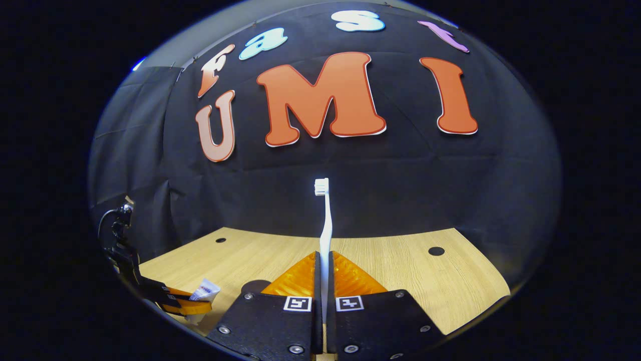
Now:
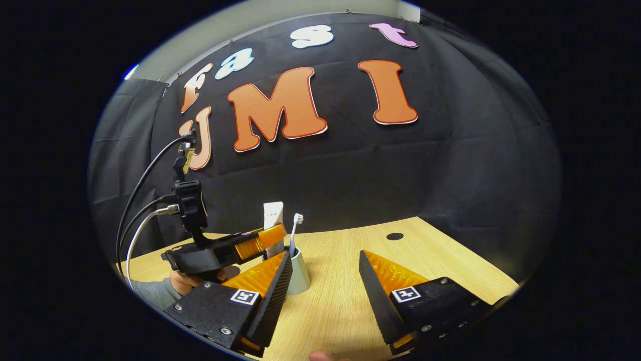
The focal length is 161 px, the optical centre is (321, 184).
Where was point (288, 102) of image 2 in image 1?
[339, 90]
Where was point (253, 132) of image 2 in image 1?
[291, 124]
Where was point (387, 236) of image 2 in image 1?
[429, 251]
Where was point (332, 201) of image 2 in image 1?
[378, 210]
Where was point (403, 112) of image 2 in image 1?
[466, 121]
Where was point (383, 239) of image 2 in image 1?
[425, 254]
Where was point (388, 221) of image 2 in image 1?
[427, 232]
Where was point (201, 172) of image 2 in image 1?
[222, 165]
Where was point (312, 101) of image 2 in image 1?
[370, 94]
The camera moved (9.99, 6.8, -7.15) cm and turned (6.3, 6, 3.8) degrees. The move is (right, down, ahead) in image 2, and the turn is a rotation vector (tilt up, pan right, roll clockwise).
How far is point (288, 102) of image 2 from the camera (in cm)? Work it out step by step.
Match in image 1: (339, 90)
Lens distortion: too large to triangulate
Depth by eye ~ 46.5 cm
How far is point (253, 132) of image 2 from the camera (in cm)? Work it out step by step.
Match in image 1: (291, 124)
Lens distortion: too large to triangulate
Depth by eye ~ 51.8 cm
